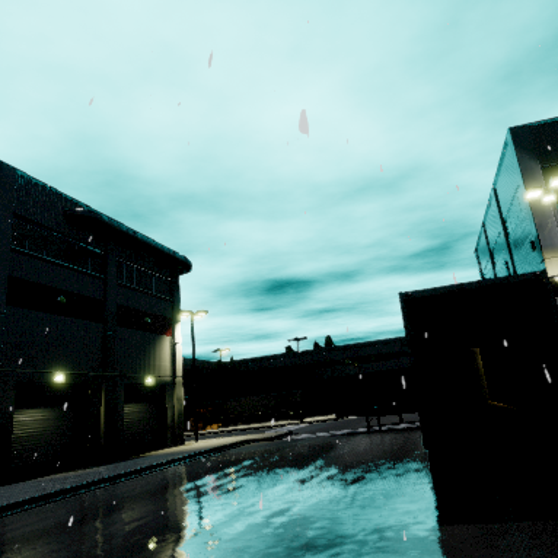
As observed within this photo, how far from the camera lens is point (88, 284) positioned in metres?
28.8

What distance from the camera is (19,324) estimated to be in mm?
23746

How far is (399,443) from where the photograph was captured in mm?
21045

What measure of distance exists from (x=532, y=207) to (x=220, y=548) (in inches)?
861

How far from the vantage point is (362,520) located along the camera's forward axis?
8866 millimetres

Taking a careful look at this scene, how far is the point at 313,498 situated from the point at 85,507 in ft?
24.4

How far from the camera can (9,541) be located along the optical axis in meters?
11.3

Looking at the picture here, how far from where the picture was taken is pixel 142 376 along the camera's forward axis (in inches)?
1275

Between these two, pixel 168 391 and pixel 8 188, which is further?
pixel 168 391

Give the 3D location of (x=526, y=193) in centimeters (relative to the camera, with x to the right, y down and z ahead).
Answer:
(1107, -385, 1975)

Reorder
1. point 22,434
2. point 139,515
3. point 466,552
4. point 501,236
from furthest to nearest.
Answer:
point 501,236, point 22,434, point 139,515, point 466,552

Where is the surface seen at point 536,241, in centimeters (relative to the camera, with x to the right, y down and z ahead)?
(1330, -197, 2285)

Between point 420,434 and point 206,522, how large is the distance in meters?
16.3

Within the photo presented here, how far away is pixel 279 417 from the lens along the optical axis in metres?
70.8

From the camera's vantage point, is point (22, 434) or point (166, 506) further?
point (22, 434)

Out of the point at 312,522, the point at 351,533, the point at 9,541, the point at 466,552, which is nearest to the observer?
the point at 466,552

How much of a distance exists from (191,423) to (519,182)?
5171 centimetres

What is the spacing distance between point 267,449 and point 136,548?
711 inches

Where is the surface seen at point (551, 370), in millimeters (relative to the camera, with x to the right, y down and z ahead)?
(5532, 1839, 9086)

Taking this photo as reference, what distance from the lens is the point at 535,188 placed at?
1953cm

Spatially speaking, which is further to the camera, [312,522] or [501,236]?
[501,236]

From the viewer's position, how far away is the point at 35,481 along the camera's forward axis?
21806 millimetres

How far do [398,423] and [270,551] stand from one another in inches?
1154
